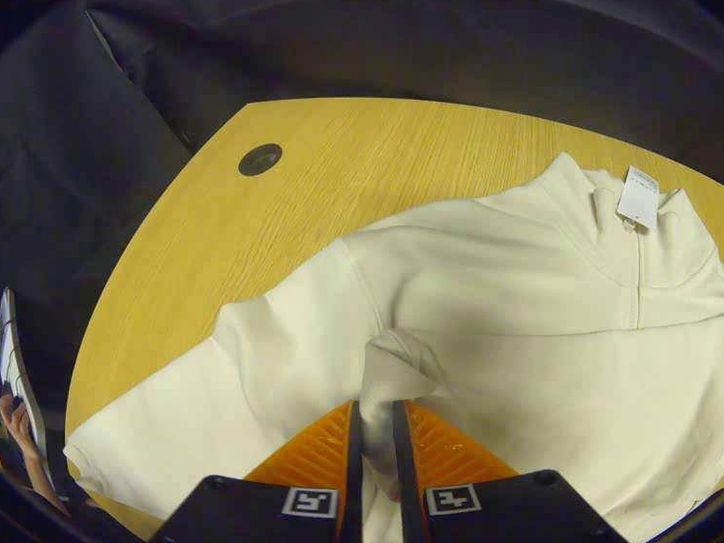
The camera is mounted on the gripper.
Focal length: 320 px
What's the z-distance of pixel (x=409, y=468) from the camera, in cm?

Roughly 8.2 cm.

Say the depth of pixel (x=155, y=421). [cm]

That's 19.5 cm.

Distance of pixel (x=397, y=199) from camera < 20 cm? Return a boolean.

false

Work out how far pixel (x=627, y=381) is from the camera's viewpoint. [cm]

Somewhere near 13.8 cm.

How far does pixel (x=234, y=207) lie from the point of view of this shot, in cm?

Somewhere near 30.5 cm.

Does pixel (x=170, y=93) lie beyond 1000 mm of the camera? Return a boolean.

false

